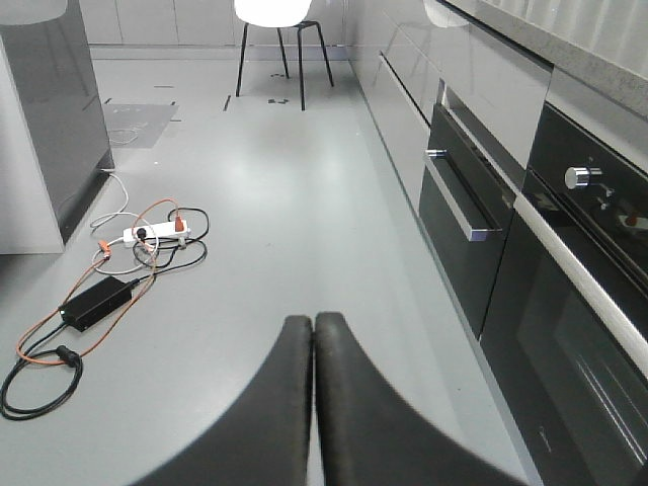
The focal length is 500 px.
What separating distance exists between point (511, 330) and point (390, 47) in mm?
1438

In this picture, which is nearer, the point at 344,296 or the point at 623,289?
the point at 623,289

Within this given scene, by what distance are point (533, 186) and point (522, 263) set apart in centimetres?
15.6

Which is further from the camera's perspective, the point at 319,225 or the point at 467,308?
the point at 319,225

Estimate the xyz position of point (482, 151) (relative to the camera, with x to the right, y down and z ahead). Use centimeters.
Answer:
(38.8, -16.0, 114.3)

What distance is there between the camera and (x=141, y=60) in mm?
3708

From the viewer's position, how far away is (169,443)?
43.16 inches

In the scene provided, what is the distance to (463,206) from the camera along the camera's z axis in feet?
3.993

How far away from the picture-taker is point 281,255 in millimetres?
1691

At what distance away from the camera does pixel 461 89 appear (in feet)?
4.093

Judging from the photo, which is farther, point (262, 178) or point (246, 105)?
point (246, 105)

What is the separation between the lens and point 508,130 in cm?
98.6

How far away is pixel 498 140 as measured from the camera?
40.76 inches

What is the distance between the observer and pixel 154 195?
2023mm

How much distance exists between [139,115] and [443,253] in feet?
6.517

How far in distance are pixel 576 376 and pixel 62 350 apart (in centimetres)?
117.1

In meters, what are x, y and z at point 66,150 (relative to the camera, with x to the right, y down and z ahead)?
(-0.846, -0.246, 1.739)

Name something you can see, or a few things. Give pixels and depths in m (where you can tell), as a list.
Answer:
- steel handle (455,205): 1.237 m
- white-seated chair (271,11)
- round knob (577,176): 0.743 m
